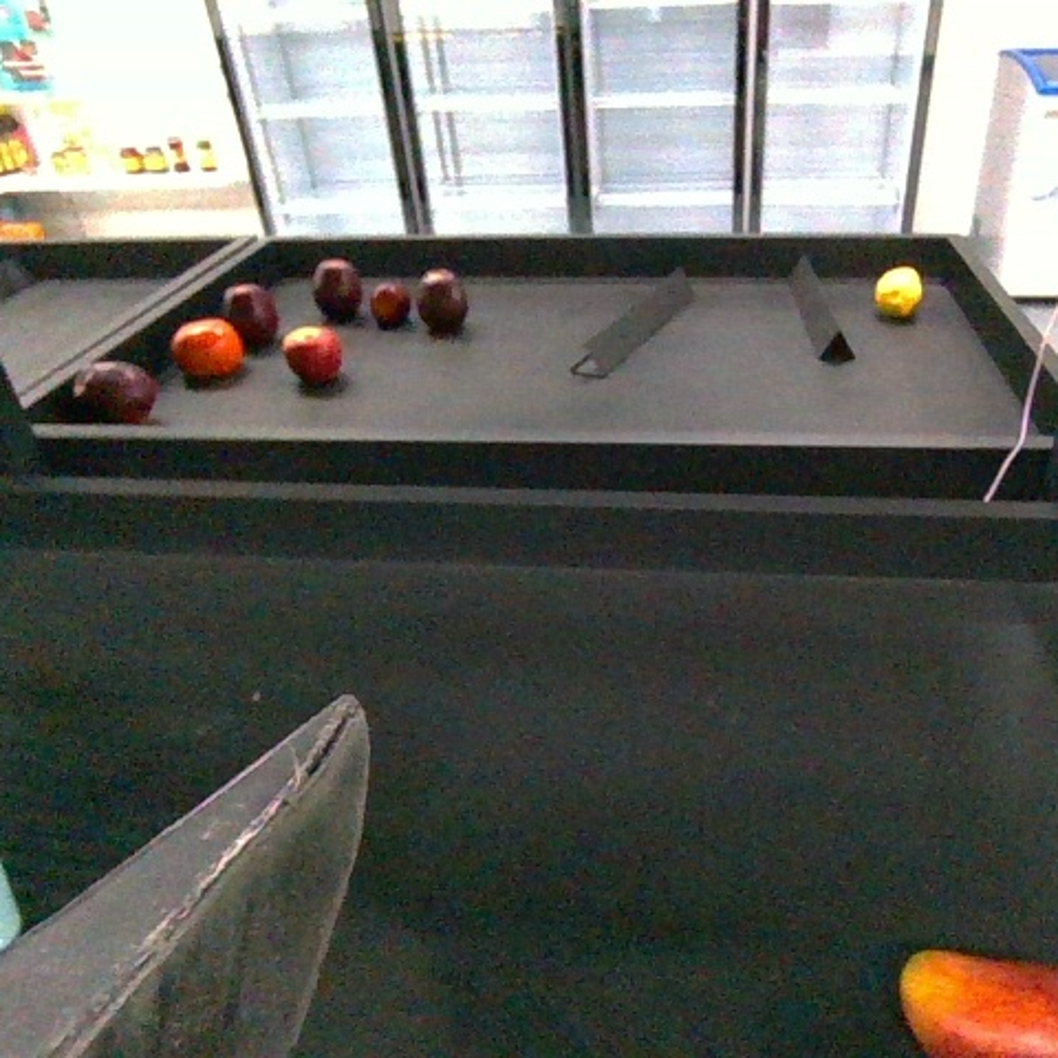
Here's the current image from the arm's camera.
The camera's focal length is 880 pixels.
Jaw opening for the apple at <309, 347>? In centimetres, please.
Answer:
7.1 cm, roughly.
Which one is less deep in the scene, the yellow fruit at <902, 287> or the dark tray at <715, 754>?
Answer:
the dark tray
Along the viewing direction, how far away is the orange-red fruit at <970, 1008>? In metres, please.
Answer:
About 0.438 m from the camera.
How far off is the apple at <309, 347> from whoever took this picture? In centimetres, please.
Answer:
Depth: 112.5 cm.
